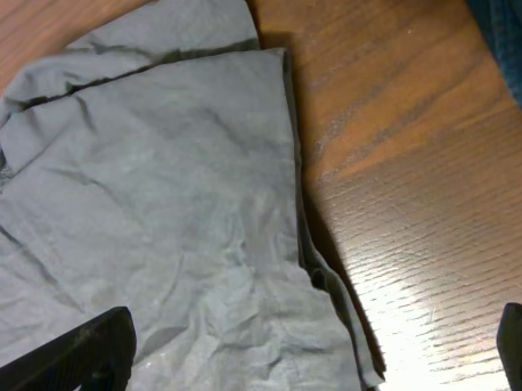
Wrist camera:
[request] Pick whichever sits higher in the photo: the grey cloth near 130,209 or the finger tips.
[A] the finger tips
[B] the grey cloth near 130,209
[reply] B
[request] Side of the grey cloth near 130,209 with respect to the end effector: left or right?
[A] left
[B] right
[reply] A
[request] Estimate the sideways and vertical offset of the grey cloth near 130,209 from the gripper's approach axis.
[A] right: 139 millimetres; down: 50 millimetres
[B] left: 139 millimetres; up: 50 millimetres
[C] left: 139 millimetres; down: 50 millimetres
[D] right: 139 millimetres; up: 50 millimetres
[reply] C
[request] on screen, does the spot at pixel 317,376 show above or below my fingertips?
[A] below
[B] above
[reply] A
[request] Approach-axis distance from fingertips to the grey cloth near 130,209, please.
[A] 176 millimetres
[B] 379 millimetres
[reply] A
